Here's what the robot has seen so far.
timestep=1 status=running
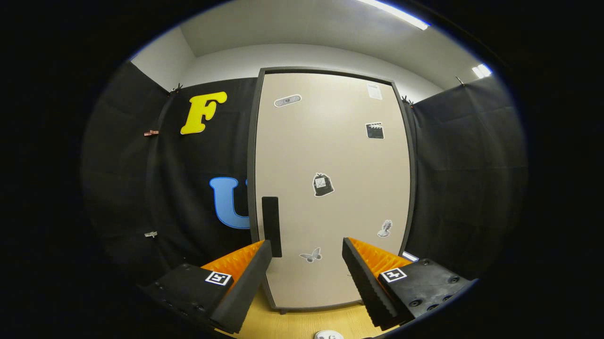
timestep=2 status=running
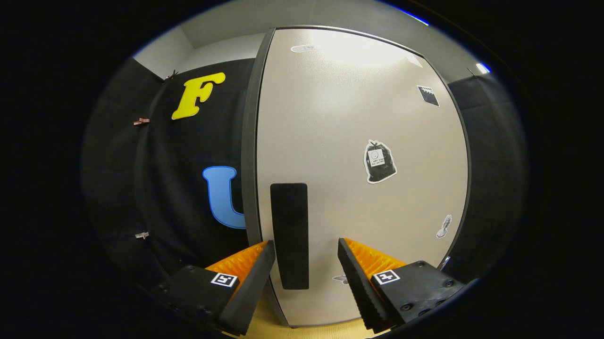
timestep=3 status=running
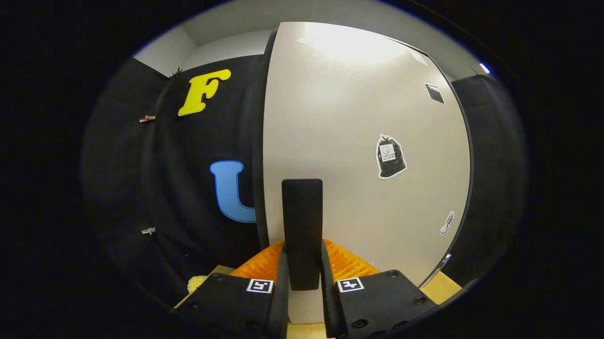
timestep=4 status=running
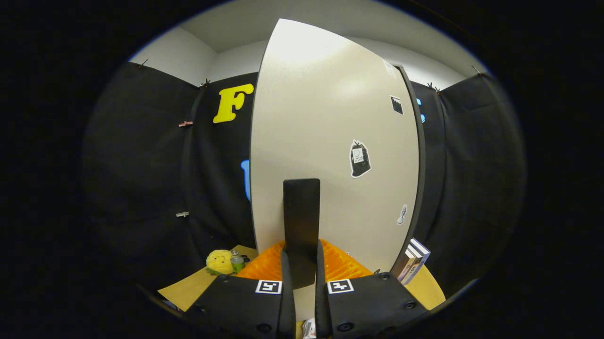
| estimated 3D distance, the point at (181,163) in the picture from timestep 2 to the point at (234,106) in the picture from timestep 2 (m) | 0.378 |
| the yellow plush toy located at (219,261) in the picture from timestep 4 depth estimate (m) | 0.524 |
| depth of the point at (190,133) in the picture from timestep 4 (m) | 0.793 |
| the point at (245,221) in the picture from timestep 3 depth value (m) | 0.581 |
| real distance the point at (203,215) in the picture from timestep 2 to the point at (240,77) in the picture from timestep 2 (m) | 0.770 |
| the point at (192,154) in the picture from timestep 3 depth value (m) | 0.552 |
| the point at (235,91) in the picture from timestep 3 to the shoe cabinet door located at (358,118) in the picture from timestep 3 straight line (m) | 0.679 |
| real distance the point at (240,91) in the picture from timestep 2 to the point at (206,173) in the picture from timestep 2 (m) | 0.450 |
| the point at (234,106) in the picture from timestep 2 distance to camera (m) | 0.569 |
